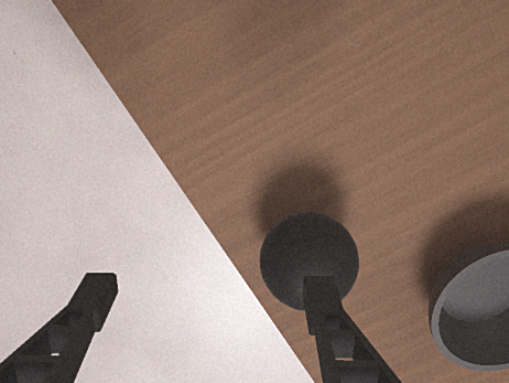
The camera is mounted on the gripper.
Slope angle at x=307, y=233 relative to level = 62 deg
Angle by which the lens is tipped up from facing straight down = 22 deg
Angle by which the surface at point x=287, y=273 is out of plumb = 53 deg
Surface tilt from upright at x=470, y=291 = 90 deg
